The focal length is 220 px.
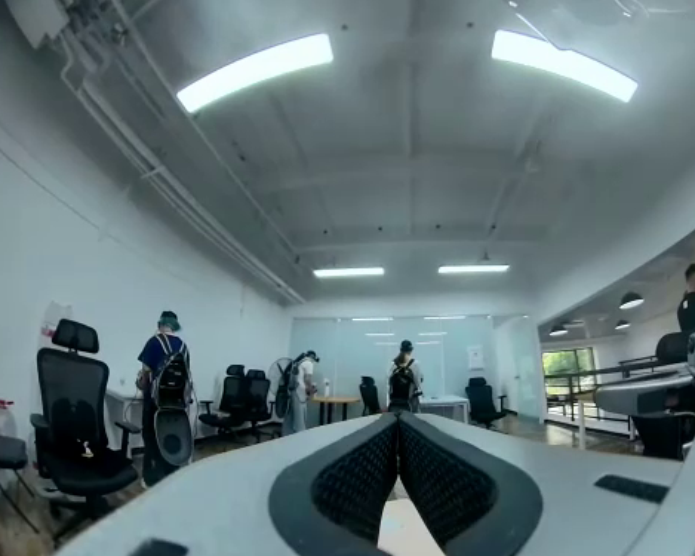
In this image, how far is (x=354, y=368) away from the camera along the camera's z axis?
4.219m

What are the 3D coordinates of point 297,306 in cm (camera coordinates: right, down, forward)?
(-117.3, 63.7, 519.3)

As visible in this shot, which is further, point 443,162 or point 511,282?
point 511,282

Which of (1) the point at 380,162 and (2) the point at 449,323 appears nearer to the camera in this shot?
(1) the point at 380,162

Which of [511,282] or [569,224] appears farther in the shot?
[511,282]

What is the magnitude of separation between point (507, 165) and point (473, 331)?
10.178ft

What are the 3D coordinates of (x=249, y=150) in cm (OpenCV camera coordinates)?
(-137.3, -174.3, 287.7)

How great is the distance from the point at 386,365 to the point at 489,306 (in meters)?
2.538

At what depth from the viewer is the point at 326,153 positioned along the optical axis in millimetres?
2909

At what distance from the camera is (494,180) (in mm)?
2769

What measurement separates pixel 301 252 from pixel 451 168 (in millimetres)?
3107

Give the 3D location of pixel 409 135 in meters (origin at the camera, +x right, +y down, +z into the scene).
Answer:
(0.685, -1.742, 2.438)

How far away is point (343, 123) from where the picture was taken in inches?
97.85

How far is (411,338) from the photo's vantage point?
4211mm

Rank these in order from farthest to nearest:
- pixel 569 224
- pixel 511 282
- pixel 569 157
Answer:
pixel 511 282
pixel 569 224
pixel 569 157

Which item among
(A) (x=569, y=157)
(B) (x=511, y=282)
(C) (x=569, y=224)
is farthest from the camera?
(B) (x=511, y=282)

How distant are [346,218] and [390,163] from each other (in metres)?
1.408

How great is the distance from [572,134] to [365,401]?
16.564 feet

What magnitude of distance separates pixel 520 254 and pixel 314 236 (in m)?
4.371

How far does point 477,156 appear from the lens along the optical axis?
8.420 feet

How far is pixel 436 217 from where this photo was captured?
366.6cm

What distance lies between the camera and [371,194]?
344.9 centimetres

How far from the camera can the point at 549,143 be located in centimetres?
201.3
